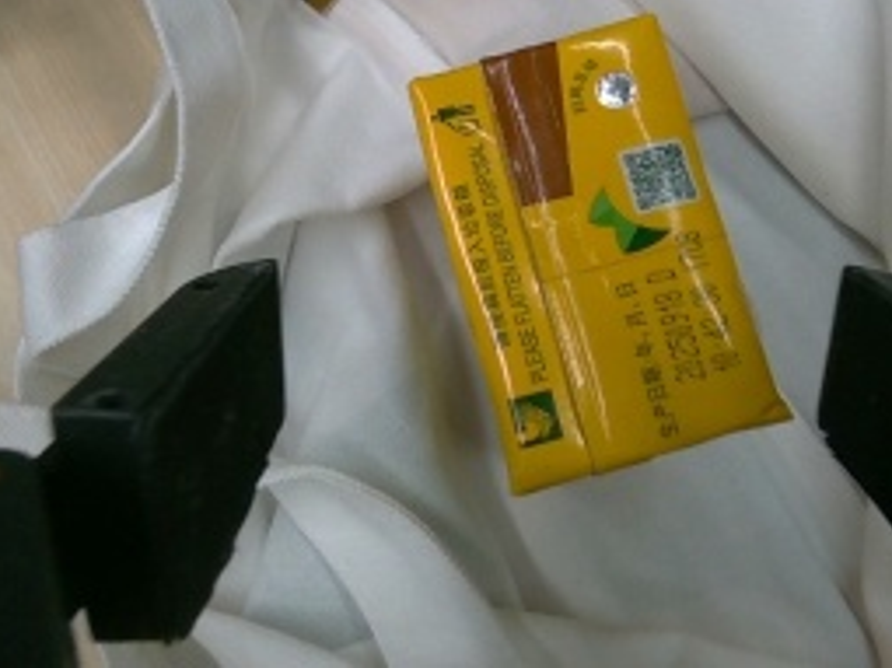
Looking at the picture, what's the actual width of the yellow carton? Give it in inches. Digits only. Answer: 1.5
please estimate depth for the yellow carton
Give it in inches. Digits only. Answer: 4.3
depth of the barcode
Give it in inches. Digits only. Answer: 4.3
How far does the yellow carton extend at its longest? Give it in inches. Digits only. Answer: 2.4
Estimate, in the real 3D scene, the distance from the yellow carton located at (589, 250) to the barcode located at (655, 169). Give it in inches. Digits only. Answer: 0.6
